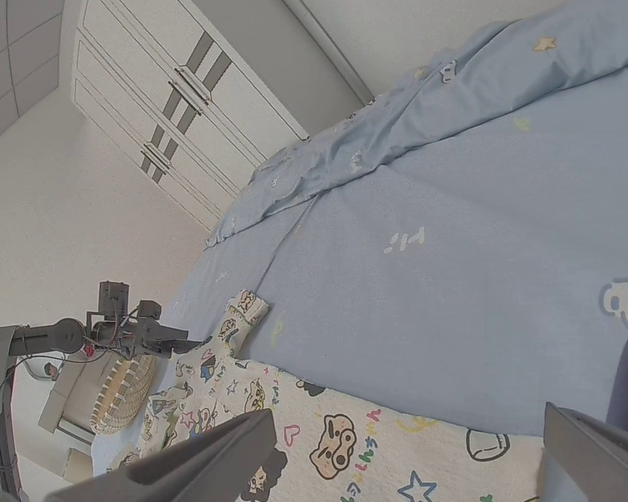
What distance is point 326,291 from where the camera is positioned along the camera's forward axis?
0.358 m

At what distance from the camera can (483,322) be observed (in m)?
0.175

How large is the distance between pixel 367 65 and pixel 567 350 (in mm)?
1657

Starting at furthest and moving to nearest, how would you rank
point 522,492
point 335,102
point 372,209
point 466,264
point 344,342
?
point 335,102, point 372,209, point 344,342, point 466,264, point 522,492

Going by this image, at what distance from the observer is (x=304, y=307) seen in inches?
14.52

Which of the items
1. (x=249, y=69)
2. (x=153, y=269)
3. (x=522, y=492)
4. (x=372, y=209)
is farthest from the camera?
(x=153, y=269)

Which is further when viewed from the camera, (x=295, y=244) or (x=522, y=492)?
(x=295, y=244)

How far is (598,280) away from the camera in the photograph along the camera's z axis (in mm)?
125

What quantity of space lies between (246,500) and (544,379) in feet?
0.889

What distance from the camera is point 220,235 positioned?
3.904ft

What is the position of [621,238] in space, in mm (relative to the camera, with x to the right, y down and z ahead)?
(199, -12, 125)

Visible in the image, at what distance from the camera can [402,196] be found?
0.379 m

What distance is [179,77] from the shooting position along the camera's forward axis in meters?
1.361

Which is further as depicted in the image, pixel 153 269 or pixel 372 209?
pixel 153 269

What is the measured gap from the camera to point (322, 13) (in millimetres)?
1292

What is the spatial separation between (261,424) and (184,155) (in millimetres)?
2048

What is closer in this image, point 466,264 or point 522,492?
point 522,492

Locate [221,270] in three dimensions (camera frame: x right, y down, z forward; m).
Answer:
(-0.259, 0.053, 0.842)

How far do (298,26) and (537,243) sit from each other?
65.80 inches

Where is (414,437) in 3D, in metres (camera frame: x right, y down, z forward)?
(0.057, 0.118, 0.157)

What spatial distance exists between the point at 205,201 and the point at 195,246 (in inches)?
23.11

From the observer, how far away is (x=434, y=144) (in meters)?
0.418

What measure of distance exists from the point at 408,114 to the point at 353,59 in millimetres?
1227
